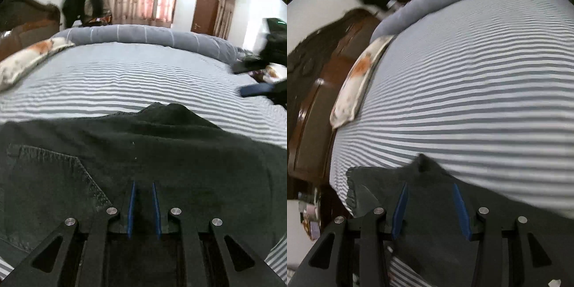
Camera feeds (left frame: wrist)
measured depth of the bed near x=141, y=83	27 cm
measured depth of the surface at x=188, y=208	10 cm
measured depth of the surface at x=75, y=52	50 cm
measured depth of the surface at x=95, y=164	11 cm
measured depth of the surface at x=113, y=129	14 cm
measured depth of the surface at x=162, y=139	14 cm
